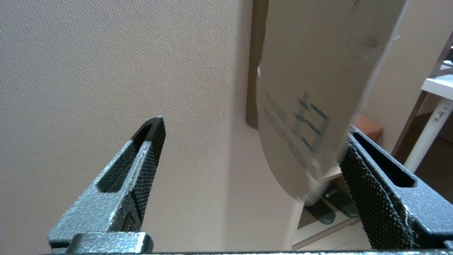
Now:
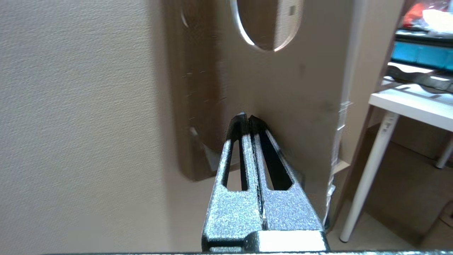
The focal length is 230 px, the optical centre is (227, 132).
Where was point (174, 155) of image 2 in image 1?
[244, 105]
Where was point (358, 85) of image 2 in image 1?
[411, 70]
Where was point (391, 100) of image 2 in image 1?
[449, 86]
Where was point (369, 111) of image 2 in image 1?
[420, 97]
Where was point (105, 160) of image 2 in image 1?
[188, 102]
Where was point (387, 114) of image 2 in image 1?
[442, 102]
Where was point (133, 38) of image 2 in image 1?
out of view
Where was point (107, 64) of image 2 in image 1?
[203, 12]
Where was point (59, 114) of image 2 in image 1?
[160, 54]
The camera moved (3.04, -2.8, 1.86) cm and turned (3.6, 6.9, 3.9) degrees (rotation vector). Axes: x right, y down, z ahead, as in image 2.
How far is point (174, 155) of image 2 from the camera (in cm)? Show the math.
Same point in image 1: (244, 105)
Lens distortion: small
Without the rotation = (244, 105) rotated by (-3.6, -6.9, -3.9) degrees = (215, 119)
Parallax in x = 215 - 174 = 41 px
Pixels from centre = 215 - 227 = -12 px
Depth = (focal length * move right - pixels from centre * move ahead) / parallax = (230 * 3.04 - (-12) * 1.86) / 41 = (699.2 - (-22.32)) / 41 = 721.52 / 41 = 17.6 cm
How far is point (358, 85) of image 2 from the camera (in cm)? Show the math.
Same point in image 1: (411, 70)
Lens distortion: small
Without the rotation = (411, 70) rotated by (-3.6, -6.9, -3.9) degrees = (363, 79)
Parallax in y = 79 - 85 = -6 px, too small to triangulate
Depth: about 76.8 cm
